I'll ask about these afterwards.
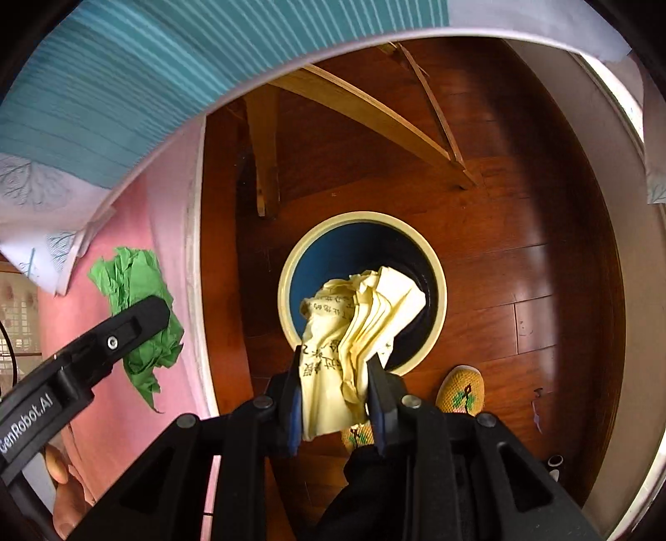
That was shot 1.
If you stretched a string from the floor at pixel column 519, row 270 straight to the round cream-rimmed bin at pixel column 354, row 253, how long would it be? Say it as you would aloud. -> fifteen inches
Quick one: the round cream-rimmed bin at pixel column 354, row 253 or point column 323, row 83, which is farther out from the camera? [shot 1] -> the round cream-rimmed bin at pixel column 354, row 253
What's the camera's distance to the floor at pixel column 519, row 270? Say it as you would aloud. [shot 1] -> eighteen inches
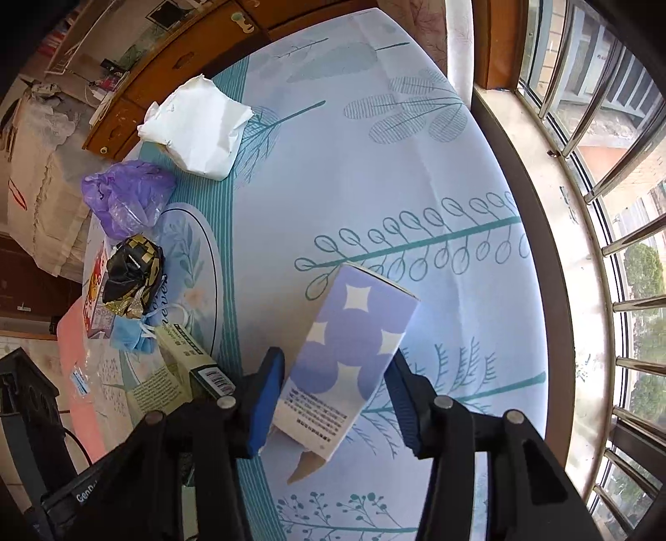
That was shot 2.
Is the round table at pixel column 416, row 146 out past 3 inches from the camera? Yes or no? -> yes
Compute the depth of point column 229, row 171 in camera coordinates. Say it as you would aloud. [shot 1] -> twenty-one inches
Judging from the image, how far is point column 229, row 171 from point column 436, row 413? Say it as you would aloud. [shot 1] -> twenty-five inches
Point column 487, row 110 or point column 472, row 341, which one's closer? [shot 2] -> point column 472, row 341
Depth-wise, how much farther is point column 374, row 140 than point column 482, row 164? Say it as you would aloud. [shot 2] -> one inch
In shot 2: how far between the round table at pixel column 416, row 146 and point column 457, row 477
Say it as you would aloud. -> six inches
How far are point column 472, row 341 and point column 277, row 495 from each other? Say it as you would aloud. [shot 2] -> seven inches
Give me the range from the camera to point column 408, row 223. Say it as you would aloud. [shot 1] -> twenty-two inches
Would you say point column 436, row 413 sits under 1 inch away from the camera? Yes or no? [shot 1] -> no
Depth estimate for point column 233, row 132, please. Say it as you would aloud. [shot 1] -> twenty-two inches
